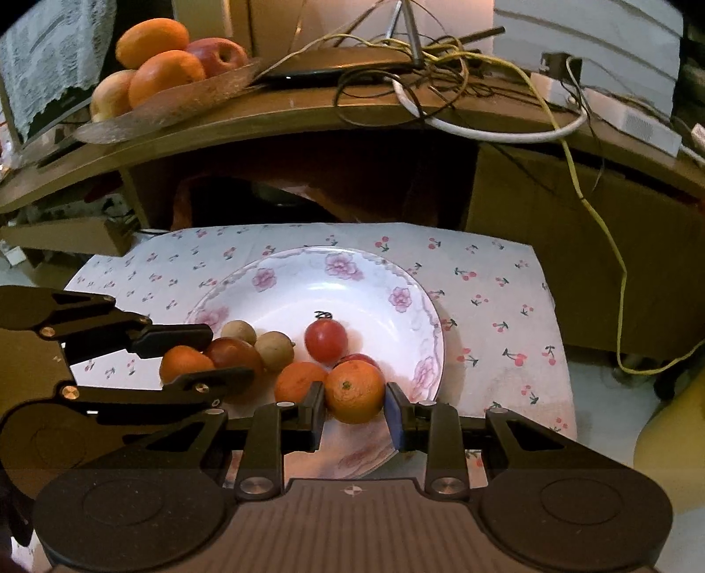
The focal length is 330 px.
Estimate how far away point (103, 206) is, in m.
0.339
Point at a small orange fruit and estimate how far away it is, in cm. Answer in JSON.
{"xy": [353, 385], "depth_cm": 13.1}
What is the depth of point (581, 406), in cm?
43.8
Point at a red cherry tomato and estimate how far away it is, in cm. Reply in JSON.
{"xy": [324, 337], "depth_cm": 20.2}
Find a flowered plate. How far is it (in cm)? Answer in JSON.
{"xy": [390, 321], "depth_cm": 22.4}
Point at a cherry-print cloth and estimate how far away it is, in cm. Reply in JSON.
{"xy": [485, 285], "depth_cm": 25.4}
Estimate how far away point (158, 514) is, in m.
0.041
